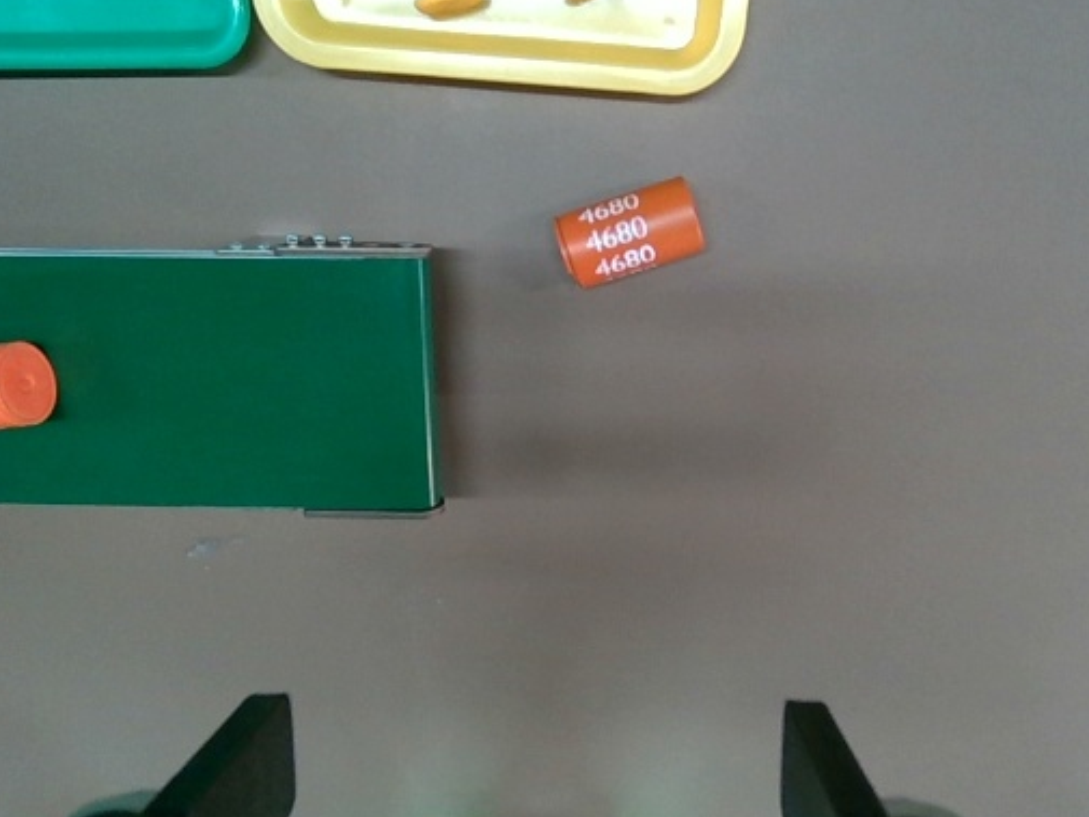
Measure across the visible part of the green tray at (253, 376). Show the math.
True size ≈ 15.0 cm
Edge pixels: (173, 253), (173, 505)
Apparent size = 505 - 253 = 252 px
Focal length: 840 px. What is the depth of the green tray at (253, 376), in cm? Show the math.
Depth = focal length · true size / apparent size = 840 · 15.0 / 252 = 50.0 cm
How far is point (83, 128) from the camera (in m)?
0.49
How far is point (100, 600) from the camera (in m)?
0.60
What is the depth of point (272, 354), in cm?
46.7
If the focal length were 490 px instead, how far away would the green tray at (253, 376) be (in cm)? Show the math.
Depth = focal length · true size / apparent size = 490 · 15.0 / 252 = 29.2 cm
